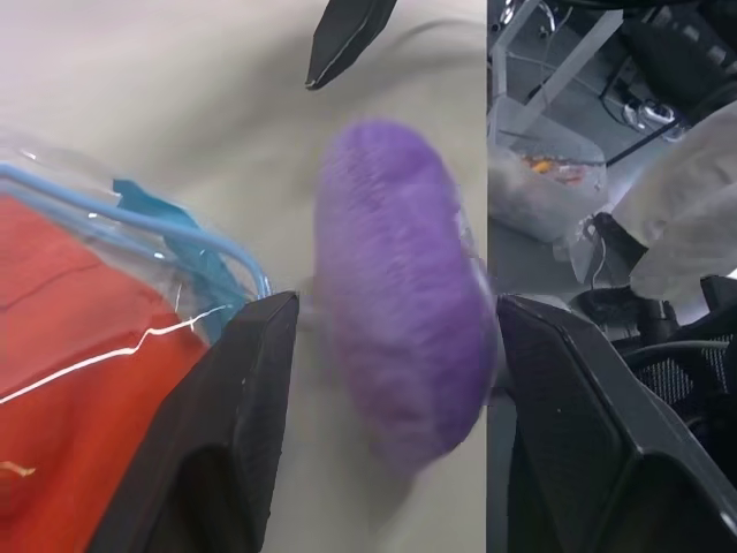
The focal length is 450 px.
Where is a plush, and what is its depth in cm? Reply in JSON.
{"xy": [404, 335], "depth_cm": 9.4}
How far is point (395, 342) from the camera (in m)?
0.094
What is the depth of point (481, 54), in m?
0.333
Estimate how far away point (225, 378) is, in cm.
6.7
